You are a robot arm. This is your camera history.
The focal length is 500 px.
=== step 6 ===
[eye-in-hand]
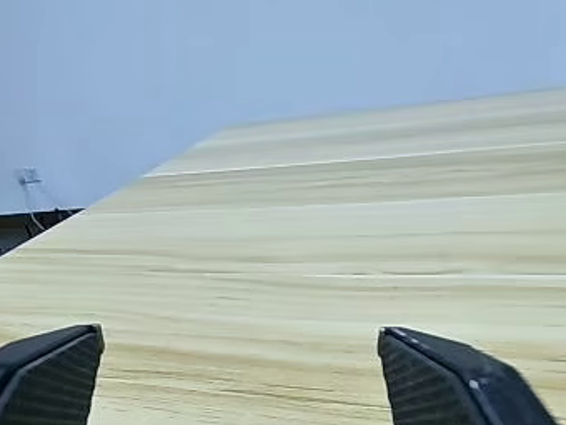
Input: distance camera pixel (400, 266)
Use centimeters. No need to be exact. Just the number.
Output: 28
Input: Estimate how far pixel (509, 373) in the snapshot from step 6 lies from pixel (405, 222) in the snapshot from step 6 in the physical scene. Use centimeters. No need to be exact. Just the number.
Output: 28
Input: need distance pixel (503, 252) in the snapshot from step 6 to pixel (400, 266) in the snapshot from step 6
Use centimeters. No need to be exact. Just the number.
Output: 5
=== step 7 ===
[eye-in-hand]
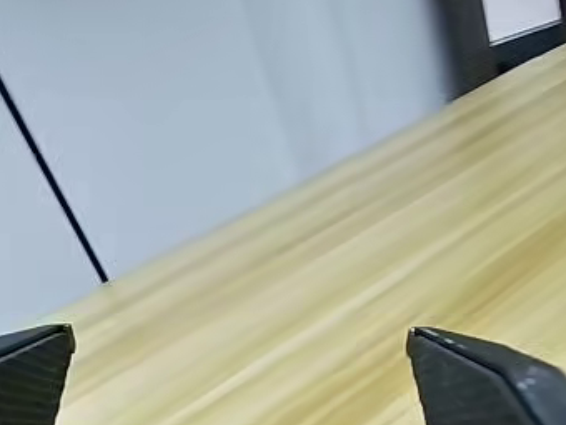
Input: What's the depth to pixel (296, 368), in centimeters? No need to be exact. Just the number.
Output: 36
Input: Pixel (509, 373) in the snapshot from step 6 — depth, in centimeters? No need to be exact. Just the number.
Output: 7
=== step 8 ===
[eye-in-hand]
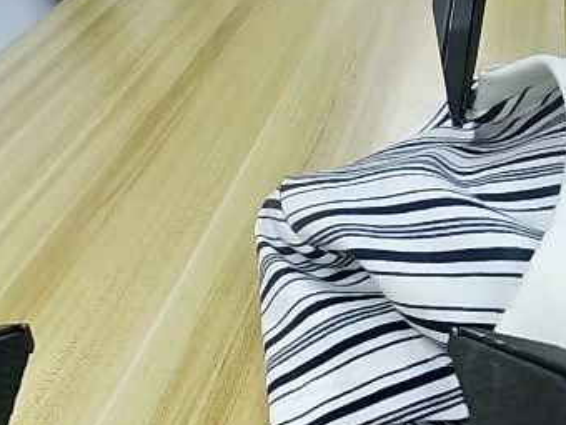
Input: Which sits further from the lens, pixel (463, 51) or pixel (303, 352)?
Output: pixel (463, 51)
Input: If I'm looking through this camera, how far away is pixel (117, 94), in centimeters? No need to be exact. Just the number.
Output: 53
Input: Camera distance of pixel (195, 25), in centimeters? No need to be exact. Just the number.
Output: 61
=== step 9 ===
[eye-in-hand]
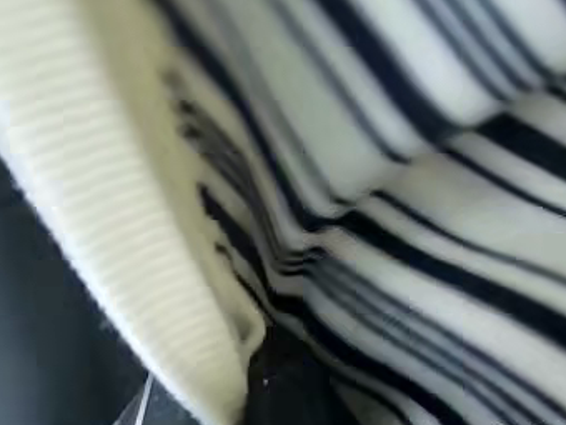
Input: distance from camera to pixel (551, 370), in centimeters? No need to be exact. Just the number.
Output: 7
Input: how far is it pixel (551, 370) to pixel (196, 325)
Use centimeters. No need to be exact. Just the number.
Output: 5
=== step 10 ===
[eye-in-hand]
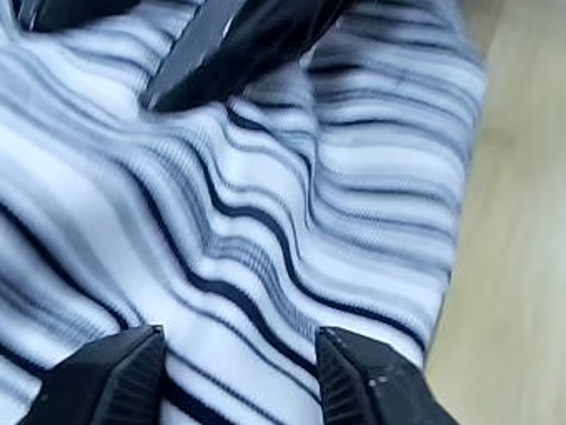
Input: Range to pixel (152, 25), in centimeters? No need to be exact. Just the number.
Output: 15
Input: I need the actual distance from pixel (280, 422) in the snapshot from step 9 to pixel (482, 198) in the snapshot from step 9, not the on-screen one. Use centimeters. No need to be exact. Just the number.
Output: 5
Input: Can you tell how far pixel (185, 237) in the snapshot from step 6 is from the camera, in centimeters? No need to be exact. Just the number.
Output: 38
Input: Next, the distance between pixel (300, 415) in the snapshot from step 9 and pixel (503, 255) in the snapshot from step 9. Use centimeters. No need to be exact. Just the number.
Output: 4
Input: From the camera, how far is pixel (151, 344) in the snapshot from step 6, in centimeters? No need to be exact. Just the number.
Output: 24
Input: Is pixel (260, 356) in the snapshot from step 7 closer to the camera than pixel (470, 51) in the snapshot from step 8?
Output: no
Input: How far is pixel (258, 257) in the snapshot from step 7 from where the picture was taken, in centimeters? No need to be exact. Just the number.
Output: 67
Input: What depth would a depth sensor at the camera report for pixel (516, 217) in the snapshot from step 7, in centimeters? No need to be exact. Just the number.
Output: 49
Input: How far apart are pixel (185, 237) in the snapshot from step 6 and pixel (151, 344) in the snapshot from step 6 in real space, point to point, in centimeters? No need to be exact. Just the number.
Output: 15
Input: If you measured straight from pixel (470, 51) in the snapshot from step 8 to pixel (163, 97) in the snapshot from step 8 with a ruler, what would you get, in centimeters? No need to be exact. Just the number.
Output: 31
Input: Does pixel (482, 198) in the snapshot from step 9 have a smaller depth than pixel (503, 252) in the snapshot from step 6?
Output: yes
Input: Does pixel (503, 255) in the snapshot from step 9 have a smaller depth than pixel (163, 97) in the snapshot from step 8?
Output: yes
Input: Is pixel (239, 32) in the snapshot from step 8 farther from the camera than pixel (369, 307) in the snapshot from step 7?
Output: yes
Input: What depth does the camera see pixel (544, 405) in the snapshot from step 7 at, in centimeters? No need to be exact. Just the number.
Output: 6
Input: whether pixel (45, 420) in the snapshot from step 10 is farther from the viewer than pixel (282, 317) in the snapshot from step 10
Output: no
